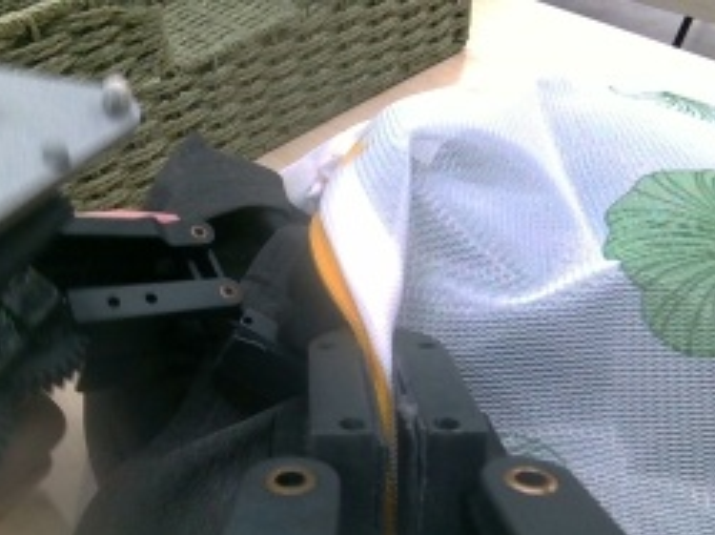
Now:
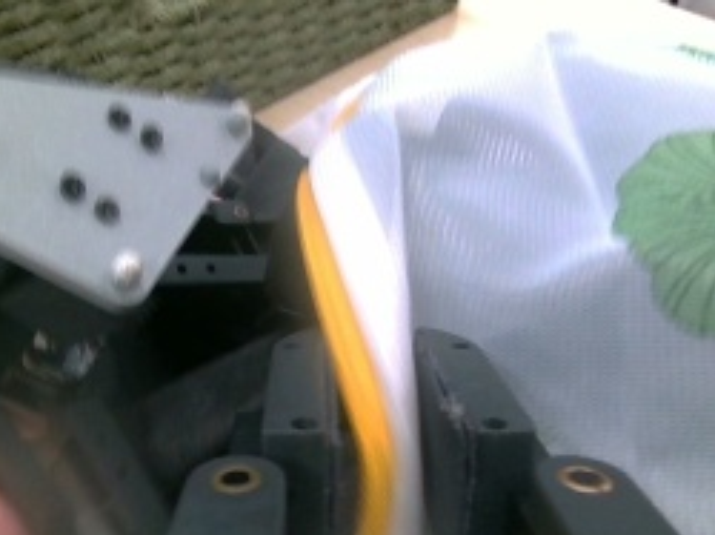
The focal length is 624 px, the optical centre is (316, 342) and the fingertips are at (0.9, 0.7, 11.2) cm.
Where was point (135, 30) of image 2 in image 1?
[159, 77]
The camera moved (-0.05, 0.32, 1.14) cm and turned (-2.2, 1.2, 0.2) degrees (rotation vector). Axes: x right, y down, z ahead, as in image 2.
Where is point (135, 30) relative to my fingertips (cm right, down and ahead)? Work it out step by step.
Same point in image 1: (159, 77)
Lens distortion: small, but the parallax is too slight for a reliable depth
Depth: about 29.2 cm
Right of the camera = (x - centre x) * depth / focal length = (135 - 316) * 29.2 / 624 = -8.5 cm
Down from the camera = (y - centre y) * depth / focal length = (30 - 342) * 29.2 / 624 = -14.6 cm
From the fingertips = (right, down, depth) - fingertips = (-8.5, -14.6, 29.2) - (0.9, 0.7, 11.2) = (-9.4, -15.3, 18.0) cm
If I closed now, would that point be between the fingertips? no
